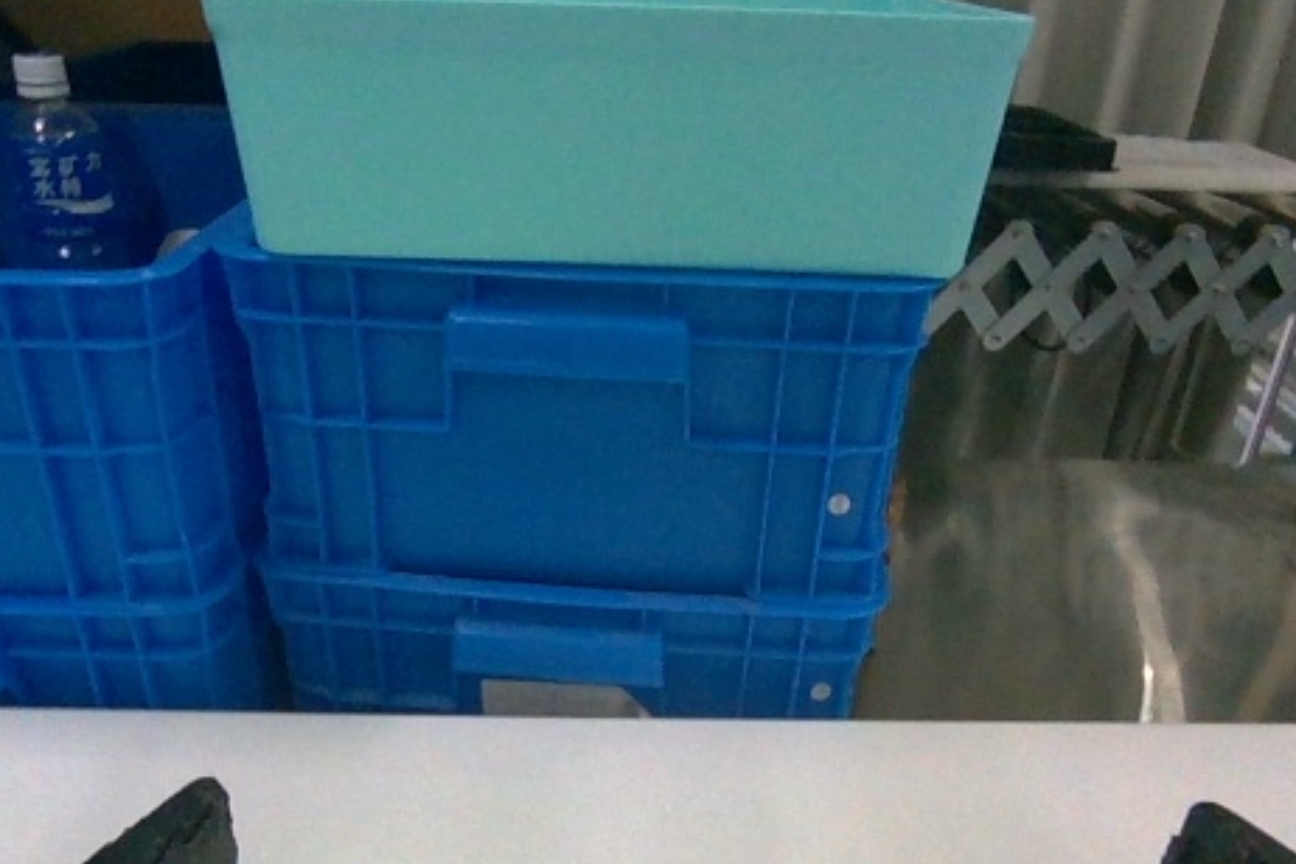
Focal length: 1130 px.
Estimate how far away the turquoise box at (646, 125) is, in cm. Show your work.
Actual size: about 30.3 cm
Endpoints: (231, 105), (996, 142)
Size in pixels = sqrt((996 - 231)^2 + (142 - 105)^2) = 766 px
Distance from the camera = focal length * actual size / size in pixels = 1130 * 30.3 / 766 = 44.7 cm
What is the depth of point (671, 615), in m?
0.56
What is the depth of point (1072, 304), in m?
1.40
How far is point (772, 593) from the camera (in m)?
0.55
